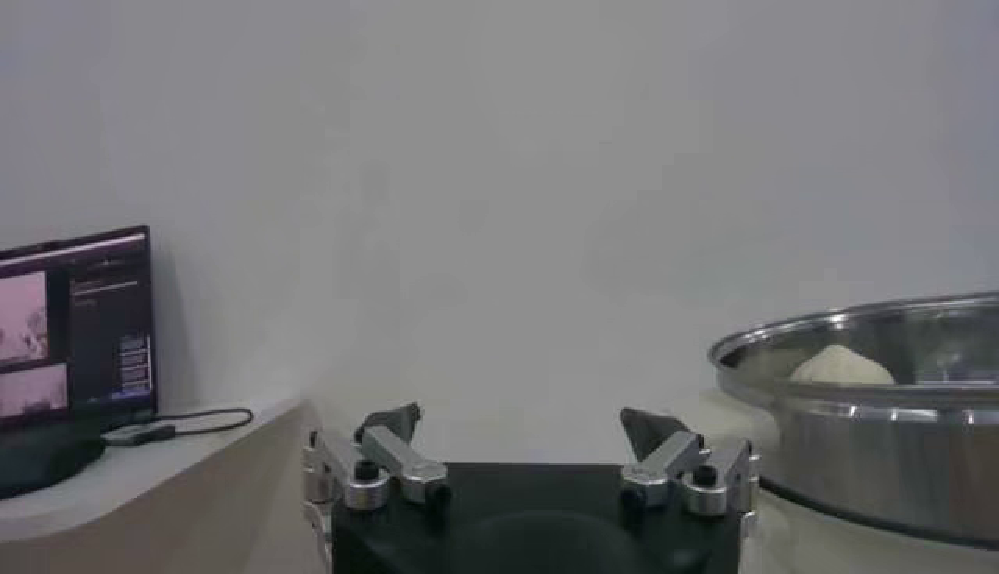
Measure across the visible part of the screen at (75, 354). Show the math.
True size ≈ 24.0 cm
Endpoints: (70, 239), (79, 418)
Apparent size = sqrt((79 - 70)^2 + (418 - 239)^2) = 179 px
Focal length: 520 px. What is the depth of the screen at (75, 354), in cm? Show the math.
Depth = focal length * true size / apparent size = 520 * 24.0 / 179 = 69.7 cm
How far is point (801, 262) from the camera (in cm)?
62.8
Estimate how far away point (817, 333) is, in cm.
46.9
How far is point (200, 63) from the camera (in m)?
0.706
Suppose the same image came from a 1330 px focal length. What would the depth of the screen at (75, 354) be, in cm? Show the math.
Depth = focal length * true size / apparent size = 1330 * 24.0 / 179 = 178.3 cm
